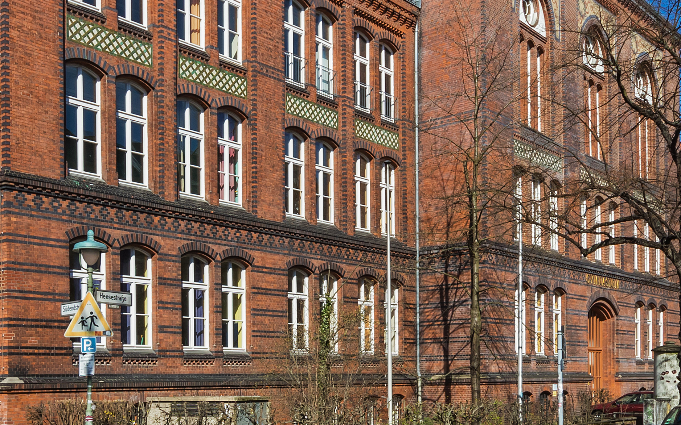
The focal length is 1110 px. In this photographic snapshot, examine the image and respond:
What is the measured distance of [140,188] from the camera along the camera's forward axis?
1004 inches

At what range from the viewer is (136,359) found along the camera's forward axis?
24745 millimetres

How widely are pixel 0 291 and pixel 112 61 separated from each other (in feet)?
20.1

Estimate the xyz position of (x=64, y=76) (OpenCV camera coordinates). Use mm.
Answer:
(-6014, -2957, 23699)

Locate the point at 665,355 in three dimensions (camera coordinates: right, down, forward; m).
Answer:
(8.41, 3.68, 30.29)

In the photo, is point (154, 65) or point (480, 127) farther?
point (480, 127)

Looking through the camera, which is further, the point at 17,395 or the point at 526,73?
the point at 526,73

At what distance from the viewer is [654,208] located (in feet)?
98.6

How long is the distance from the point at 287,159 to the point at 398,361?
24.8ft

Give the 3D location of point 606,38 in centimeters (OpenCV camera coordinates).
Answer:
(619, -411, 2663)

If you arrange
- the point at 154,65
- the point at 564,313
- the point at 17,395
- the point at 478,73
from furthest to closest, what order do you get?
the point at 564,313 → the point at 478,73 → the point at 154,65 → the point at 17,395

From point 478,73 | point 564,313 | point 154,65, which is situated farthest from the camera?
point 564,313

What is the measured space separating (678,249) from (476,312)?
4968mm

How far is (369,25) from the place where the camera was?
34936 millimetres

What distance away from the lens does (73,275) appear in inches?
922

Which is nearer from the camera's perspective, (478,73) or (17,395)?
(17,395)

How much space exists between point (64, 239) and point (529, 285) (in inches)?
773

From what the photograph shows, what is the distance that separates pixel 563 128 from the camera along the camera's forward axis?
40907 millimetres

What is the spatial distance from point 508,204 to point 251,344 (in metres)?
8.44

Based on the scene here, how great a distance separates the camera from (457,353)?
35.0 meters

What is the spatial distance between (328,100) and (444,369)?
29.8 feet

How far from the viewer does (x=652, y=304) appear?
161 ft

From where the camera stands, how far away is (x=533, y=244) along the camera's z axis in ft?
128
